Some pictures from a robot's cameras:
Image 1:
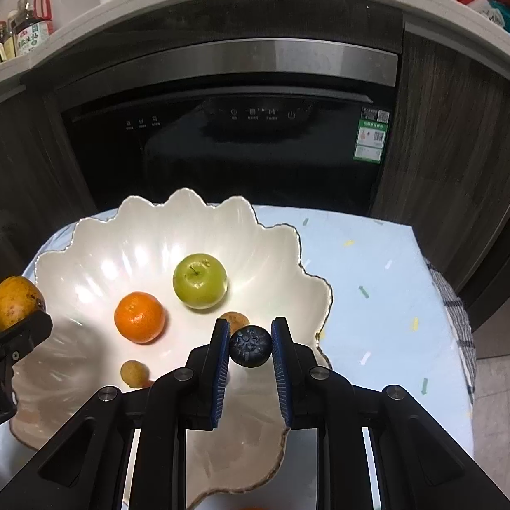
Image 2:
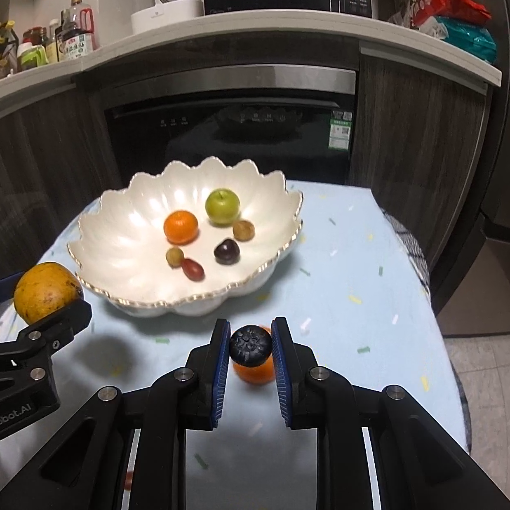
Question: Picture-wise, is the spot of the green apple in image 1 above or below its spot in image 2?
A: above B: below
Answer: B

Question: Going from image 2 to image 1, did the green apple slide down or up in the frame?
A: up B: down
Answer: B

